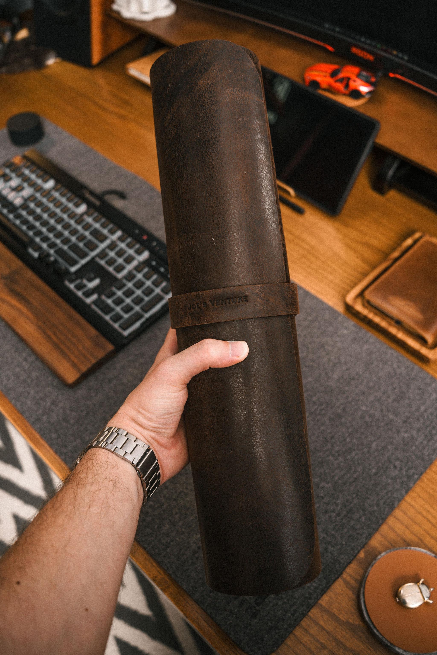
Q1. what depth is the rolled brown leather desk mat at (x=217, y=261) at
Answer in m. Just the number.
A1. 0.379

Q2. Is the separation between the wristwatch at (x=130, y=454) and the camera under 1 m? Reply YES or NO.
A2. YES

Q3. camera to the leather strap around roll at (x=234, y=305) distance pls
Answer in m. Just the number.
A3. 0.377

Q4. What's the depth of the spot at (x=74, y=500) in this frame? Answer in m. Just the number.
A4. 0.412

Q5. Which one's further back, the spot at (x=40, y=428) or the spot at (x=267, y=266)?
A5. spot at (x=40, y=428)

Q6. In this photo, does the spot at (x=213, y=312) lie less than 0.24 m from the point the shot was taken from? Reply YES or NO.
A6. NO

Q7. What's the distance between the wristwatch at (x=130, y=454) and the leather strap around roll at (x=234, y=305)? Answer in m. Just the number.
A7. 0.167

